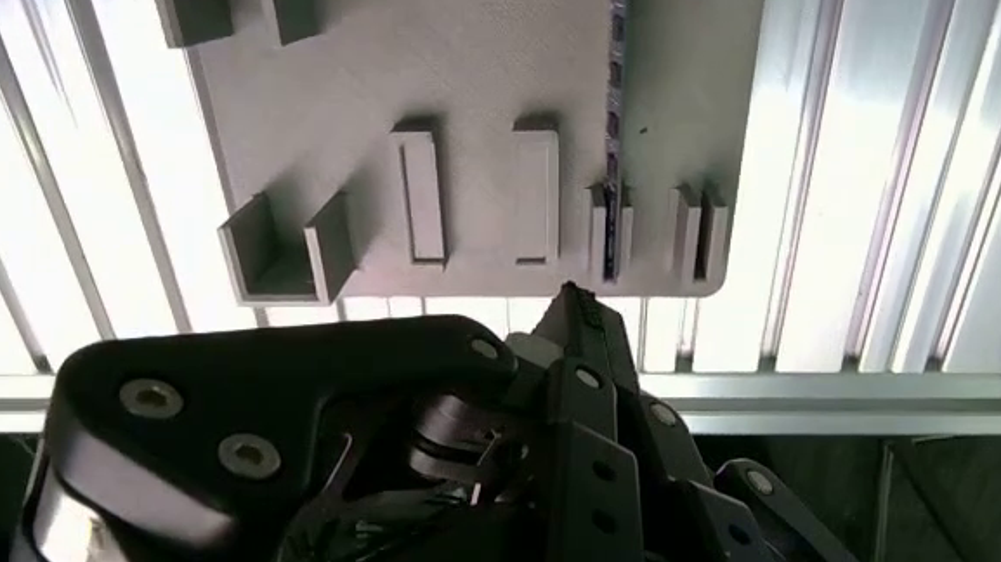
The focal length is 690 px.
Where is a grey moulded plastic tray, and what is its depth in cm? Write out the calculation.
Position in the image: (406, 115)
Endpoints: (212, 136), (743, 136)
Size in pixels = 743 − 212 = 531 px
Physical size ≈ 20.9 cm
Depth = focal length × physical size / size in pixels = 690 × 20.9 / 531 = 27.2 cm
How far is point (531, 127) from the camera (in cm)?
26.4
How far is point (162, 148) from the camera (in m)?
0.279
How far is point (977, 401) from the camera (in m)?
0.336
